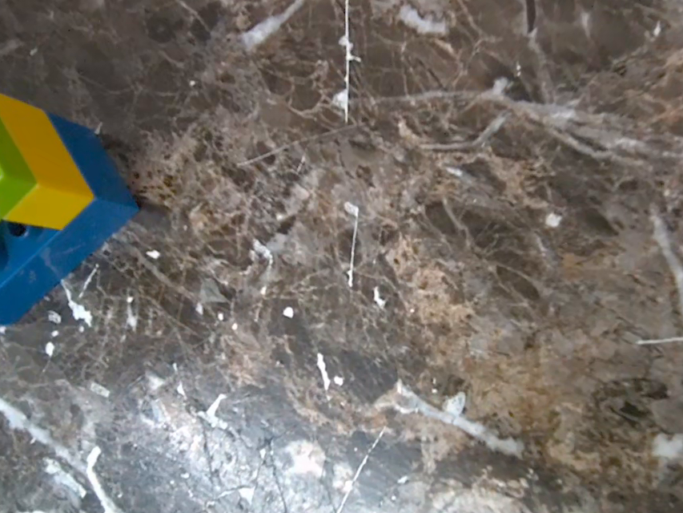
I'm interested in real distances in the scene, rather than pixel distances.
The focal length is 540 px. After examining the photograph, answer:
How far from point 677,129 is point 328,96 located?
0.104 meters

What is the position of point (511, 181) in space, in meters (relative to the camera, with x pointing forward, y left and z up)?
(0.157, -0.051, 0.020)

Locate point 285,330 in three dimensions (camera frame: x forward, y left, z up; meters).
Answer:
(0.176, 0.017, -0.023)

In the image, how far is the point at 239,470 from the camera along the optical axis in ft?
0.583

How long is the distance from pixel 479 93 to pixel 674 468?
0.116 meters

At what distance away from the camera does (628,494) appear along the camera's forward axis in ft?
0.454

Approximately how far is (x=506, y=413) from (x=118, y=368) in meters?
0.132

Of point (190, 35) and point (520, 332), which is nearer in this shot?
point (520, 332)

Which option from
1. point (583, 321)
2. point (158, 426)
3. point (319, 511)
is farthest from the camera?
point (158, 426)

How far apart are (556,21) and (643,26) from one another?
0.079ft

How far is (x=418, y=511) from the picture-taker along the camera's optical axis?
0.517ft

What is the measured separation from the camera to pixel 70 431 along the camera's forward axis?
0.200 meters

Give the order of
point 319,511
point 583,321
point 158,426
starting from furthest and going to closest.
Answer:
1. point 158,426
2. point 319,511
3. point 583,321

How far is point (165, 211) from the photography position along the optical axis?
194mm

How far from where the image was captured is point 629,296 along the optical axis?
0.471 ft

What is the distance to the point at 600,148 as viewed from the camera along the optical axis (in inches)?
5.91

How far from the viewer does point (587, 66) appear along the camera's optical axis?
0.504 ft

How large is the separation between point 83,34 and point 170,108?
42 mm

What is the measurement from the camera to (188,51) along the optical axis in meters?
0.195

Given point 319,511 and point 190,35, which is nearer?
point 319,511

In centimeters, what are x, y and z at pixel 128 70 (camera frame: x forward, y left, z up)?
(20.3, 7.0, 5.7)

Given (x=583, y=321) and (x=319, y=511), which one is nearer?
(x=583, y=321)

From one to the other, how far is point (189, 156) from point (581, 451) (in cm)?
15.2
